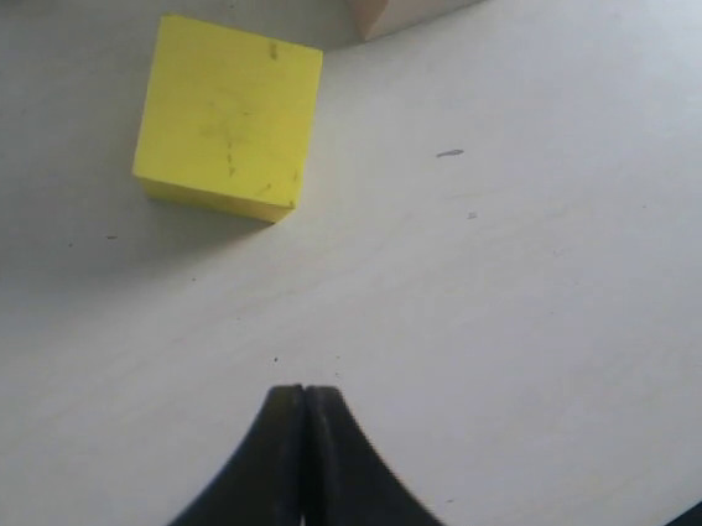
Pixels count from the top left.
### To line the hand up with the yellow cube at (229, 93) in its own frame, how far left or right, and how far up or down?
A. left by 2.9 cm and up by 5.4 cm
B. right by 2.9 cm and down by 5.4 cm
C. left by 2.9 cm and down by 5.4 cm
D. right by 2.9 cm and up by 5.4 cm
A

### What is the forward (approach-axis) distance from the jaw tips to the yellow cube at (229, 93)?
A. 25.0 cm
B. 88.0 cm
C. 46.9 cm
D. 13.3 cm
D

